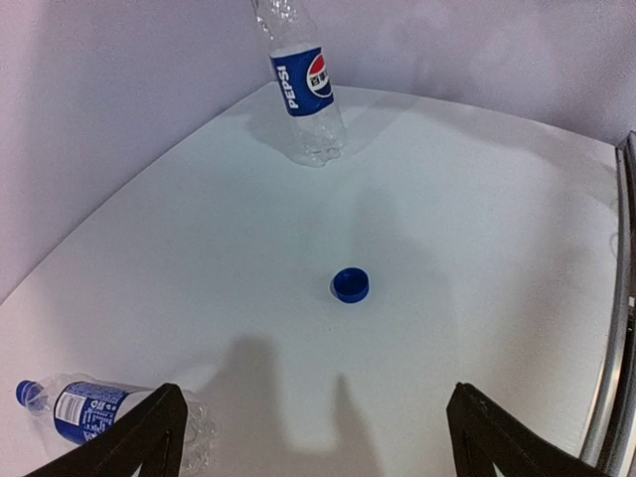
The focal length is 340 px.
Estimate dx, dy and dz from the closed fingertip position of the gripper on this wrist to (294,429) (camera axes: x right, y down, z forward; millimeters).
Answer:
(-16, 90, 125)

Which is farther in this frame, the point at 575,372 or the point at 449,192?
the point at 449,192

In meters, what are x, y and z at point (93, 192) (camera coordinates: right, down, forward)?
(-0.387, -0.071, 0.500)

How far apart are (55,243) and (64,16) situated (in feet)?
1.238

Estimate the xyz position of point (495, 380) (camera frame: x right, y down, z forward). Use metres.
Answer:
(0.132, 0.108, 0.209)

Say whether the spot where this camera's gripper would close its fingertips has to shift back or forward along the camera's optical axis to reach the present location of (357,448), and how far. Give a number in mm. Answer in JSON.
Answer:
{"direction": "forward", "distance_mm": 107}

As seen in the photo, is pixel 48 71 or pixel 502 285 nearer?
pixel 502 285

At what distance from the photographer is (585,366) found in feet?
0.626

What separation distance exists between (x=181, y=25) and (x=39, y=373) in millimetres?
605

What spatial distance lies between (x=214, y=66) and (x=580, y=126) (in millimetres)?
679

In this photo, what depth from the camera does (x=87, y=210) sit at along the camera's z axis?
19.68 inches

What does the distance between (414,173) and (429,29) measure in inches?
11.45

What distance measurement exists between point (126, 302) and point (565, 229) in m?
0.484

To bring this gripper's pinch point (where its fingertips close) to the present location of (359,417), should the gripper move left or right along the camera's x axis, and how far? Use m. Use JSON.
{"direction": "right", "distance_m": 0.031}

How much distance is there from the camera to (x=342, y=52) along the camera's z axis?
0.620m

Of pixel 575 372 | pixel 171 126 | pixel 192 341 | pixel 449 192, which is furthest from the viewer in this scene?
pixel 171 126

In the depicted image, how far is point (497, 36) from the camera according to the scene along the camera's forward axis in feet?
1.336

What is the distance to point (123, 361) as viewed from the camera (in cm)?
28.5

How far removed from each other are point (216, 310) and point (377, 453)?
19.4 centimetres

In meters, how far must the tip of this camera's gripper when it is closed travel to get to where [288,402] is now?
0.161

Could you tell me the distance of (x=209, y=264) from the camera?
1.161ft

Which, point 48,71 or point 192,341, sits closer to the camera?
point 192,341

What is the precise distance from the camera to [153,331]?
30.5 cm

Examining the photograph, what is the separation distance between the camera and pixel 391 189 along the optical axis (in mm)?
378

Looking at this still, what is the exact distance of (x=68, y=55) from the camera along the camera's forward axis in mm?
380

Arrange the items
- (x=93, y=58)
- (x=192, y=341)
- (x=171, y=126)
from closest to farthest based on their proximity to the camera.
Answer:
(x=192, y=341)
(x=93, y=58)
(x=171, y=126)

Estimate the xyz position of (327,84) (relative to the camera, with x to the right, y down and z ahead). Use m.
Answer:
(0.013, -0.163, 0.348)
